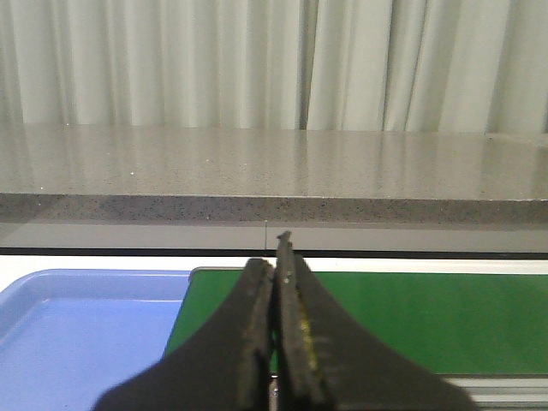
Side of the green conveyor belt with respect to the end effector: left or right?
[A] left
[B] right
[B]

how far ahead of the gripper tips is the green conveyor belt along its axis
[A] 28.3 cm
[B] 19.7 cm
[B]

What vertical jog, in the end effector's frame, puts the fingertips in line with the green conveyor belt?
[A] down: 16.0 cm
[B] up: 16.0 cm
[A]

